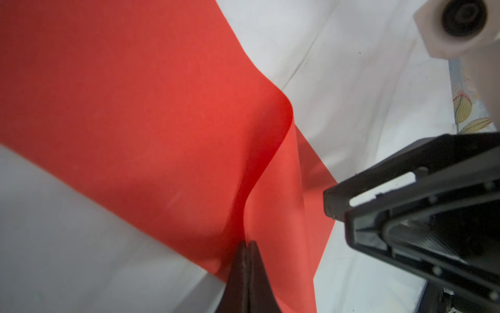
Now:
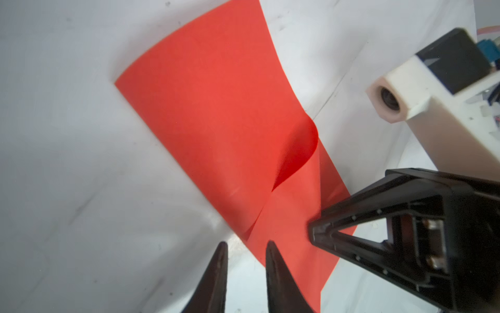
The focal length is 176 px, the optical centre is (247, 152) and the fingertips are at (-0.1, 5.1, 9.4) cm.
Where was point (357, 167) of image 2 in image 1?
[337, 149]
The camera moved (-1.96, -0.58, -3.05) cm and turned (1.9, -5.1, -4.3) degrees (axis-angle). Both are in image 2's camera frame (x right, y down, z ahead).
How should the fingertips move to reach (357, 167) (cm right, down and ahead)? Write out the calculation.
In image 1: (337, 149)
Lens distortion: small
Corrected for the turn = (337, 149) rotated by (-1.9, 5.1, 4.3) degrees = (358, 163)
Shift in y = 163 − 167 = -4 px, too small to triangulate
Depth ≈ 17.3 cm
Right of the camera = (x − centre x) × depth / focal length = (357 − 247) × 17.3 / 176 = 10.8 cm
Down from the camera = (y − centre y) × depth / focal length = (167 − 152) × 17.3 / 176 = 1.5 cm
Offset = (right, down, depth) − fingertips = (10.8, 1.5, 17.3) − (-0.1, 5.1, 9.4) = (10.9, -3.6, 7.9) cm
Is that point where the fingertips would close? no
